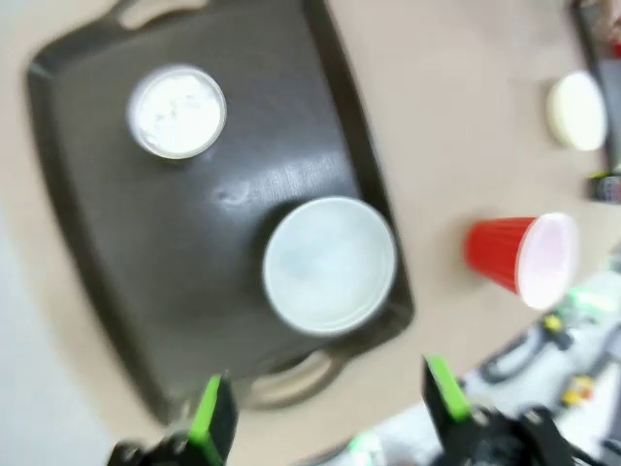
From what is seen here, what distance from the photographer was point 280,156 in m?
0.312

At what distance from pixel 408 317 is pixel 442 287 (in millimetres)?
56

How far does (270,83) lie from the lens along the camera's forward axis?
298mm

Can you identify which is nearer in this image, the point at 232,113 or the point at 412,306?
the point at 232,113

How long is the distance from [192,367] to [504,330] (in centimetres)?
40.1

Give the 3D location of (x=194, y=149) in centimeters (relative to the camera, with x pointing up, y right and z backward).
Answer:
(4.7, -5.6, -17.2)

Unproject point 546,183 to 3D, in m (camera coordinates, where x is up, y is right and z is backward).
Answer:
(0.083, 0.349, -0.416)

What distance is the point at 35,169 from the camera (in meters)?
0.241

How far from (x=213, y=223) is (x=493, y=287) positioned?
0.354 metres

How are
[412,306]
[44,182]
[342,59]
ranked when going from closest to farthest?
[44,182] < [342,59] < [412,306]

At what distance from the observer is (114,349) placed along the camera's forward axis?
284 mm

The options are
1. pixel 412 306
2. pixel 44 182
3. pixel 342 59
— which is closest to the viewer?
pixel 44 182

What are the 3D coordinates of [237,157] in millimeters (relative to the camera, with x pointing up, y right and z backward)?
(72, -58, -299)

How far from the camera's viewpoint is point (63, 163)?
249 millimetres

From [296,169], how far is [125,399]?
0.286 meters

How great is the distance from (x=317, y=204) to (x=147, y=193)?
0.148 m

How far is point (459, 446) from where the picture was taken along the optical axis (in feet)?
0.300

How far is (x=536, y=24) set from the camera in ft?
1.222

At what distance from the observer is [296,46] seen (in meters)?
0.301

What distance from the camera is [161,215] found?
287 mm

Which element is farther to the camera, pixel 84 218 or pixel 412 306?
pixel 412 306

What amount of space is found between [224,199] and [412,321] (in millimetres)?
248
